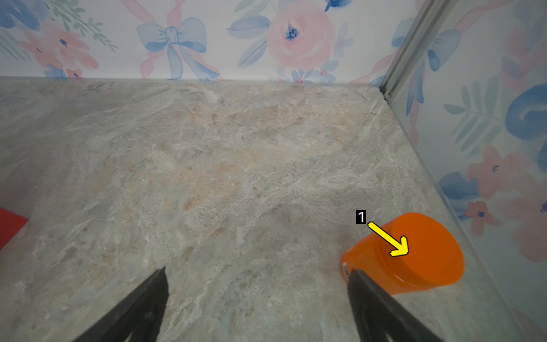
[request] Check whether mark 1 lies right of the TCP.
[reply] Yes
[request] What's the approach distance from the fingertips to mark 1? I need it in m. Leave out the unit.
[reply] 0.041
